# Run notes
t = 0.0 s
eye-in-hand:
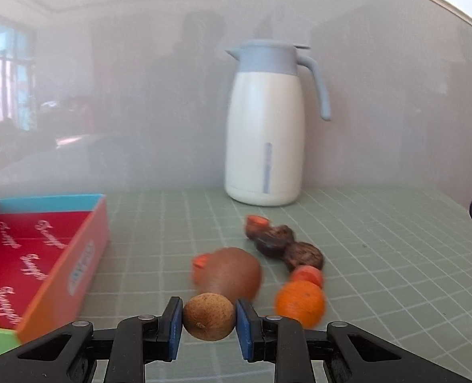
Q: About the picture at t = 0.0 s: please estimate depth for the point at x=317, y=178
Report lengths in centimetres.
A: 60.5
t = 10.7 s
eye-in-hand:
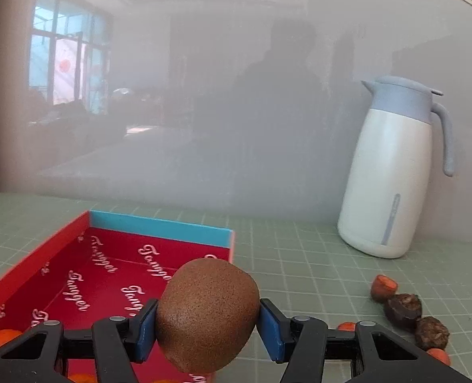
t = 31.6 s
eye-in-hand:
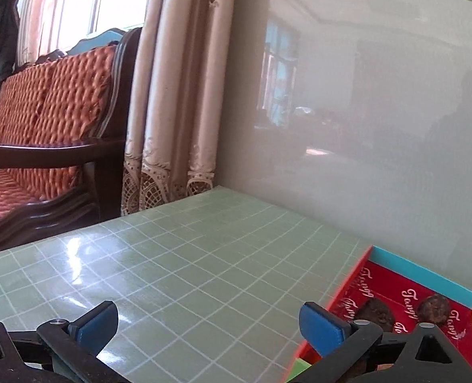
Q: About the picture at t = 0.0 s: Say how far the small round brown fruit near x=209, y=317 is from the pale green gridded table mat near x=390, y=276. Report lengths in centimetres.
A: 24.6
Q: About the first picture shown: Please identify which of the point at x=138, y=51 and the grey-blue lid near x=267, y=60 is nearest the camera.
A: grey-blue lid near x=267, y=60
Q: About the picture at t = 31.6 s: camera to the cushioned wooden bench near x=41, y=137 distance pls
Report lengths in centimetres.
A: 85.7
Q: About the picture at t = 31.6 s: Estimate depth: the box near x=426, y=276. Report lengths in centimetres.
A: 29.4
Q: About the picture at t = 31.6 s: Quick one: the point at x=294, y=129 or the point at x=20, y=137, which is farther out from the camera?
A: point at x=20, y=137
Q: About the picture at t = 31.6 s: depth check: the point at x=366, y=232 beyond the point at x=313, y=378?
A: yes
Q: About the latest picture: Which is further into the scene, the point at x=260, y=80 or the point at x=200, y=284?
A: point at x=260, y=80
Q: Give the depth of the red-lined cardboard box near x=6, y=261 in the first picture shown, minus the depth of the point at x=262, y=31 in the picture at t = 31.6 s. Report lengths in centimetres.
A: -34.4
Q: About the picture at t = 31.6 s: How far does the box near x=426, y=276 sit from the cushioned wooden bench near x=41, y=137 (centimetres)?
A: 109.0
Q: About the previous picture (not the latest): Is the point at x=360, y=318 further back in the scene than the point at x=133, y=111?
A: no
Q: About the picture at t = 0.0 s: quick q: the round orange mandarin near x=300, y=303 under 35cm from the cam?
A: yes
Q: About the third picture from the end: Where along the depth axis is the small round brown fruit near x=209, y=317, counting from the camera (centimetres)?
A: 12.0
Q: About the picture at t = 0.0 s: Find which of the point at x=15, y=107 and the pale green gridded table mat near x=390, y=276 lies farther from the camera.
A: point at x=15, y=107
